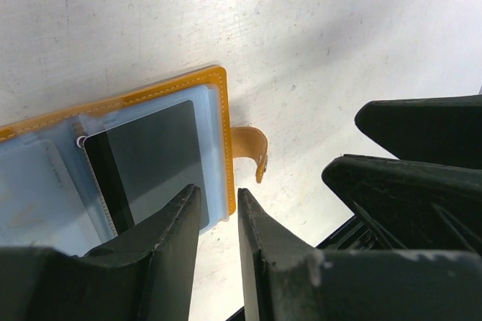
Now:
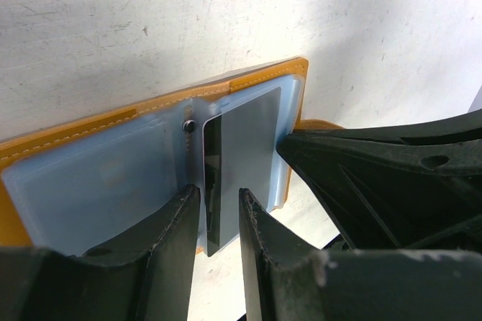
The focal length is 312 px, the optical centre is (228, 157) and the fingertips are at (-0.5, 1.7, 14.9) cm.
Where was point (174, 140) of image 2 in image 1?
[63, 157]
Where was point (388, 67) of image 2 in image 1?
[339, 60]
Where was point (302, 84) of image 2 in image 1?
[221, 92]
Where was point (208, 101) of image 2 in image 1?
[92, 118]
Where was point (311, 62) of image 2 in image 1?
[225, 66]
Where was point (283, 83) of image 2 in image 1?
[192, 95]
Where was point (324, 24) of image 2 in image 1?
[231, 27]
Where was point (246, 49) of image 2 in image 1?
[131, 63]
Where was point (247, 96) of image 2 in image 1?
[141, 112]
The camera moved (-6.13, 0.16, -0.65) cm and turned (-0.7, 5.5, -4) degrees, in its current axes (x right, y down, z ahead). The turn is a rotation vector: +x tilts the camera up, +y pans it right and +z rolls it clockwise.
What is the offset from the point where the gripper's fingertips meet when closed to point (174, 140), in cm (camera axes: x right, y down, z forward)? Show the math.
Match in image 1: (63, 157)
Lens distortion: small
Corrected for the turn = (63, 157) rotated by (0.7, -5.5, 4) degrees = (23, 140)
Parallax in x = 23 - 174 = -151 px
Pixels from centre = 23 - 228 = -205 px
Depth = (focal length * move right - pixels from centre * move ahead) / parallax = (312 * (-6.13) - (-205) * (-0.65)) / (-151) = (-1912.56 - 133.25) / (-151) = -2045.81 / (-151) = 13.5 cm
Right of the camera = (x - centre x) * depth / focal length = (174 - 228) * 13.5 / 312 = -2.3 cm
Down from the camera = (y - centre y) * depth / focal length = (140 - 157) * 13.5 / 312 = -0.7 cm
From the fingertips = (right, down, depth) - fingertips = (-2.3, -0.7, 13.5) - (-0.5, 1.7, 14.9) = (-1.8, -2.4, -1.4) cm
Would closing now pinch that exact spot? no
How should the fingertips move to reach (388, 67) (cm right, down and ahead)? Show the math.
Match in image 1: (339, 60)
Lens distortion: small
Corrected for the turn = (339, 60) rotated by (0.7, -5.5, 4) degrees = (313, 66)
Parallax in x = 313 - 388 = -75 px
Pixels from centre = 313 - 228 = 85 px
Depth = (focal length * move right - pixels from centre * move ahead) / parallax = (312 * (-6.13) - 85 * (-0.65)) / (-75) = (-1912.56 - (-55.25)) / (-75) = -1857.31 / (-75) = 24.8 cm
Right of the camera: about 12.9 cm
Down from the camera: about -7.2 cm
From the fingertips = (right, down, depth) - fingertips = (12.9, -7.2, 24.8) - (-0.5, 1.7, 14.9) = (13.4, -8.9, 9.9) cm
Would closing now pinch that exact spot? no
